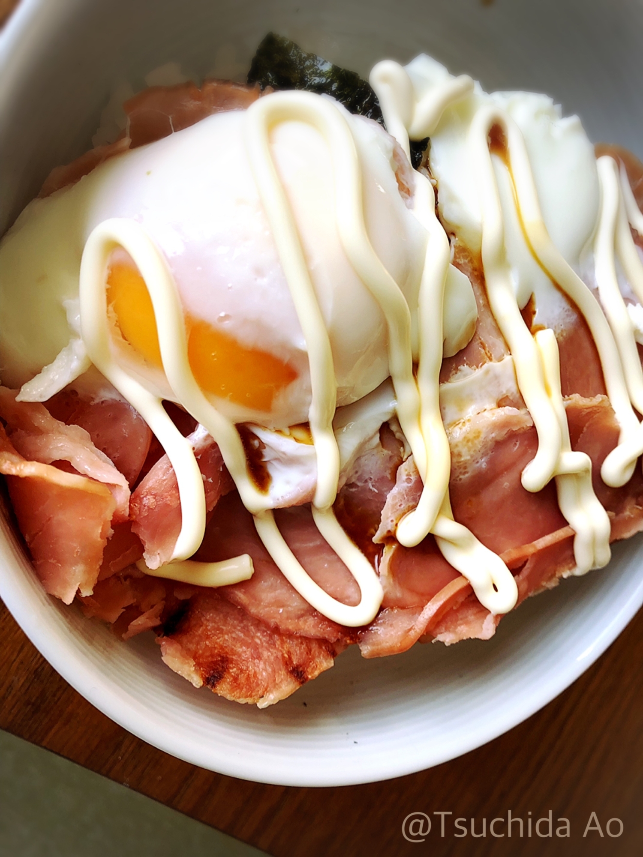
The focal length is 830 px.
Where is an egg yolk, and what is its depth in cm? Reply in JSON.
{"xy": [203, 347], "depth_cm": 14.9}
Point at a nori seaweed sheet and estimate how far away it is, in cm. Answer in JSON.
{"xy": [318, 80], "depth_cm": 18.5}
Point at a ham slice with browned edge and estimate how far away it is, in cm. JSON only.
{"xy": [241, 652], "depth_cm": 16.7}
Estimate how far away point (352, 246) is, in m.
0.15
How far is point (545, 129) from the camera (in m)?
0.18
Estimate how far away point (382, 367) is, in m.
0.16
